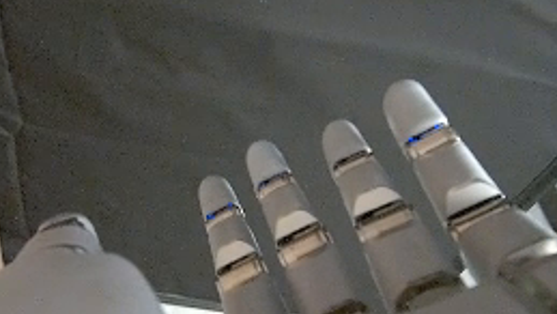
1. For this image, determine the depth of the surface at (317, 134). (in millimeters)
Maybe 681 mm.
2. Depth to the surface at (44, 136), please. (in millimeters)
Maybe 658 mm.
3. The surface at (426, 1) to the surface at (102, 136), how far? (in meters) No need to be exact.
The distance is about 0.44 m.
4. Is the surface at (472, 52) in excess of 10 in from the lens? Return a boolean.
true
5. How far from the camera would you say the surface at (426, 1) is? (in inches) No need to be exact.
22 in.
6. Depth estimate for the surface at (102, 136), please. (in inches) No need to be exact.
The depth is 26 in.
